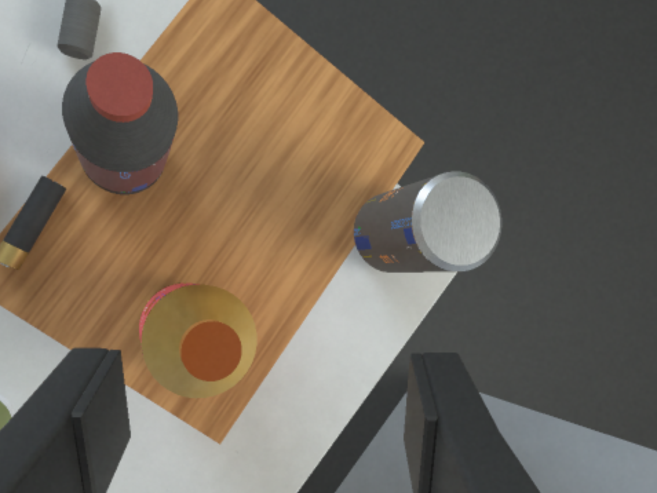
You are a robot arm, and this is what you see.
the battery at [29, 223] distance from viewpoint (centimetres): 44.2
3D dist the plug at [79, 24] to the can at [430, 226] (centimetres): 27.9
the spot at [227, 366] camera distance (centimetres): 32.4
